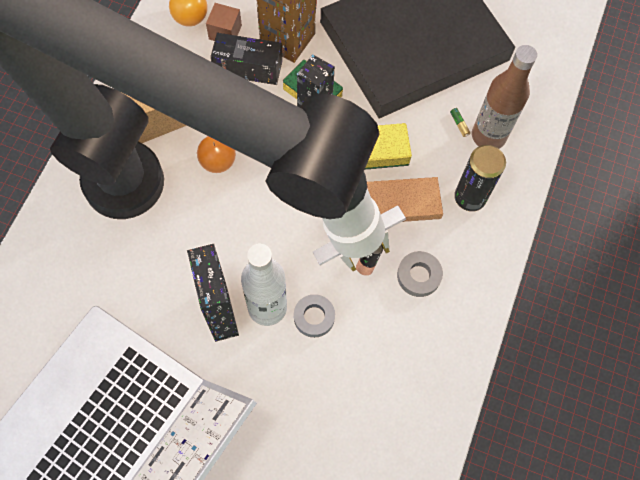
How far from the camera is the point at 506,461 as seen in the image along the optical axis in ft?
5.886

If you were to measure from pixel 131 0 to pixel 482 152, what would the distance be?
1454mm

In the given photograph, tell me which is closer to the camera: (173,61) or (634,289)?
(173,61)

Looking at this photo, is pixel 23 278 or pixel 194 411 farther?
pixel 23 278

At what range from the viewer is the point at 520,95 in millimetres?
1143

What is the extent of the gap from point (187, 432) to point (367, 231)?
1.186 ft

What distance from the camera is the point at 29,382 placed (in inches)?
44.70

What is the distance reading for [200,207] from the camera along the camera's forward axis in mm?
1240

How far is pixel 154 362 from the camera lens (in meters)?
1.137

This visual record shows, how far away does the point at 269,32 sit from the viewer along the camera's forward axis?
1297mm

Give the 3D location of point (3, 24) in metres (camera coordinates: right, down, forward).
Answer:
(-0.333, -0.227, 0.821)

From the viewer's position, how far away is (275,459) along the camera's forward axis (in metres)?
1.104

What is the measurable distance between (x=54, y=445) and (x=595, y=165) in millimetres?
1553

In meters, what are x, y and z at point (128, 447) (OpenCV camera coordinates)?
(-0.268, 0.291, 1.094)

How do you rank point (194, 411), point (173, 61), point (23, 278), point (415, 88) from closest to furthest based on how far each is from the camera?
1. point (173, 61)
2. point (194, 411)
3. point (23, 278)
4. point (415, 88)

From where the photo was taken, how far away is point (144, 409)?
1113 millimetres

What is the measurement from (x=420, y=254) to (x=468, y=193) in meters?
0.118

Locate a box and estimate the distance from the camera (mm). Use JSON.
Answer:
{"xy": [414, 46], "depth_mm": 1307}
